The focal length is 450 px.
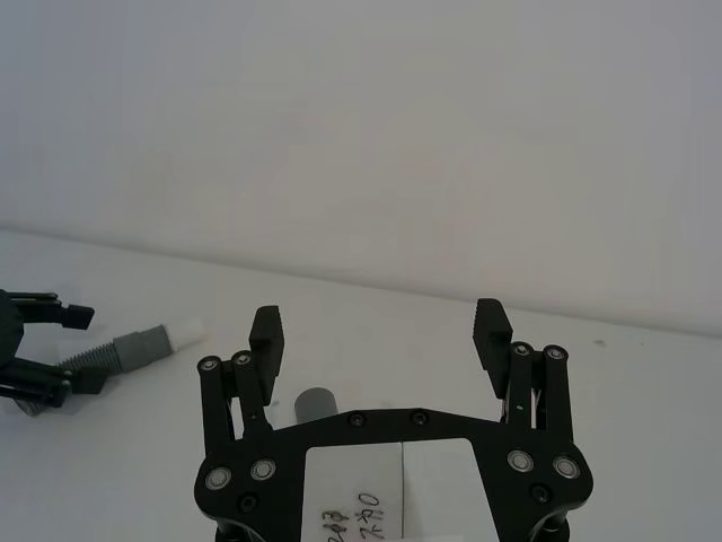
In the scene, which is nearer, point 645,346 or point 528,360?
point 528,360

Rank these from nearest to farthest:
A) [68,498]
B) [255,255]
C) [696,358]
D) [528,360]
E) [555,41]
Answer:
[528,360], [68,498], [555,41], [696,358], [255,255]

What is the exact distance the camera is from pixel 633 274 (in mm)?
372

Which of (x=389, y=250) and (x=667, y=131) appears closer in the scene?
(x=667, y=131)

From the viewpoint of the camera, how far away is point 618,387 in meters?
0.330

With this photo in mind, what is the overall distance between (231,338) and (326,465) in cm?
26.8

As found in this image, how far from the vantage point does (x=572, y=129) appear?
0.325 m

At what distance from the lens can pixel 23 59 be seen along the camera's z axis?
1.279 ft

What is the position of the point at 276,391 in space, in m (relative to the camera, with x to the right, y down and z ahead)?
(-0.061, 0.085, 0.313)

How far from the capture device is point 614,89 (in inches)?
12.06

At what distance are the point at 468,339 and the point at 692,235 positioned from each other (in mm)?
192

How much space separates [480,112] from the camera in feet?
1.090

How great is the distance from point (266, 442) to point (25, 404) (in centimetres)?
26.4

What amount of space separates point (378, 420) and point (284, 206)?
1.061 ft

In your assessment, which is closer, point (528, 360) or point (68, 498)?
point (528, 360)

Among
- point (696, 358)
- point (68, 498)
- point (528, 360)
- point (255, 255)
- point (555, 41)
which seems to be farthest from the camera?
point (255, 255)

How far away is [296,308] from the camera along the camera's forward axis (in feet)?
1.276

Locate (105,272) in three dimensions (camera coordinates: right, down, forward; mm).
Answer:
(-249, 2, 425)

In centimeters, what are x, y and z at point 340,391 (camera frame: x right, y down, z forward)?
(-1.6, 8.6, 31.5)

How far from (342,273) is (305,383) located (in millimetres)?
142

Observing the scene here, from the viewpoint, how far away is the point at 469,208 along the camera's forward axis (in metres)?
0.374

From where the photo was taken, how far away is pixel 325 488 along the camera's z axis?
0.330 feet

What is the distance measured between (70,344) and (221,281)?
0.131 m
